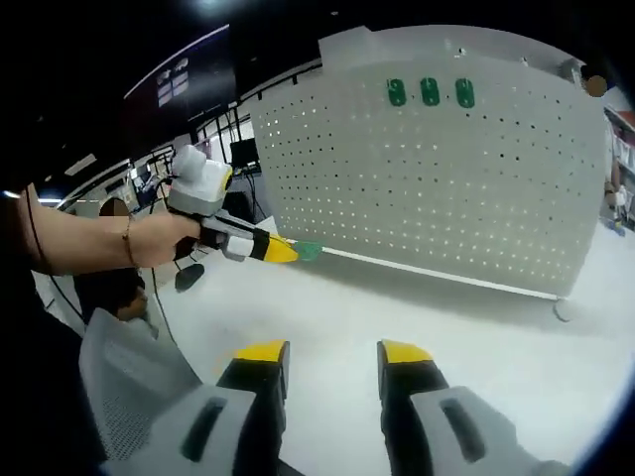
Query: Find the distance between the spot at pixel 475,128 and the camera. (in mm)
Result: 204
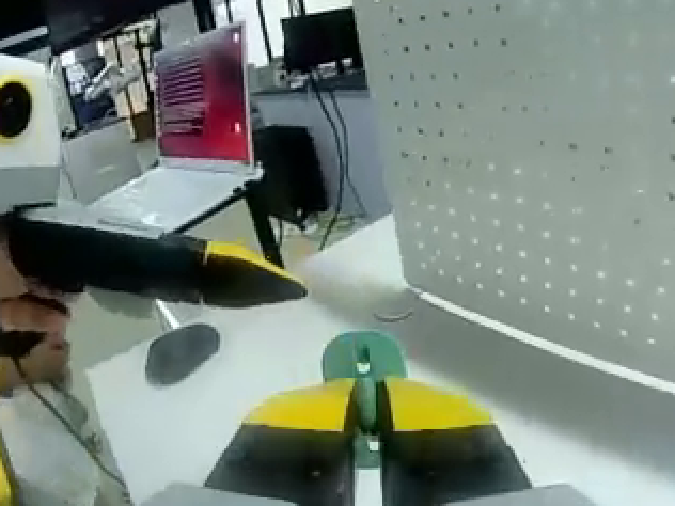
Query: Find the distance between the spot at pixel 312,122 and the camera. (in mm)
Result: 2684
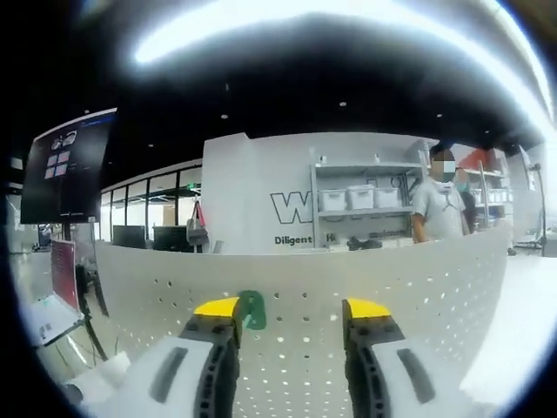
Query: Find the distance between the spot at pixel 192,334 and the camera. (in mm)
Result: 65
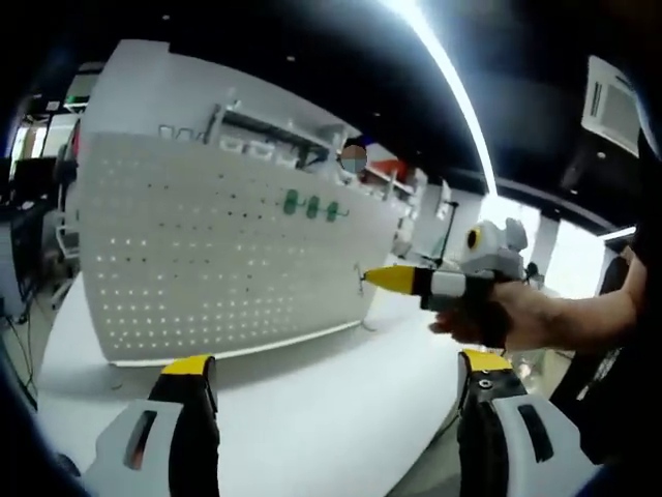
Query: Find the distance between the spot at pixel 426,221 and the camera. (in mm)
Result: 4951
